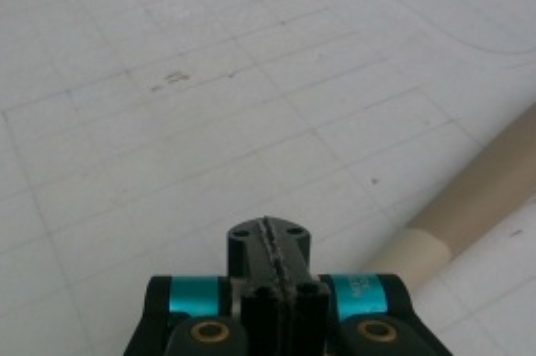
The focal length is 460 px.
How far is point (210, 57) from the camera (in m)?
0.181
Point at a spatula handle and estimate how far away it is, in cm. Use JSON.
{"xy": [528, 158], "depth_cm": 14.2}
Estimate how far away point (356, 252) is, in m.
0.134
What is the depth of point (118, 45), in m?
0.185
